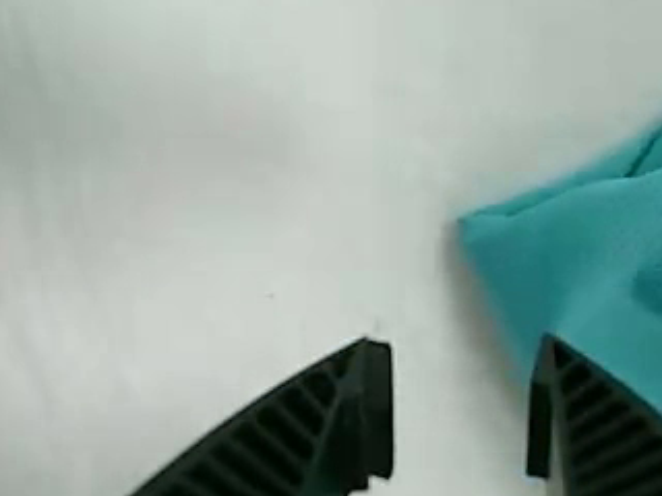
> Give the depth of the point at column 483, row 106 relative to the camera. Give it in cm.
17.5 cm
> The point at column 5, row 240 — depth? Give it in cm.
19.6 cm
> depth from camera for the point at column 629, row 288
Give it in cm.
17.0 cm
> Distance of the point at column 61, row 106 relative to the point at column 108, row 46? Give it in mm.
15 mm
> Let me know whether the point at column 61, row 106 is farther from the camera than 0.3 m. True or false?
False
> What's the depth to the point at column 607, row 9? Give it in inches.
6.6 in
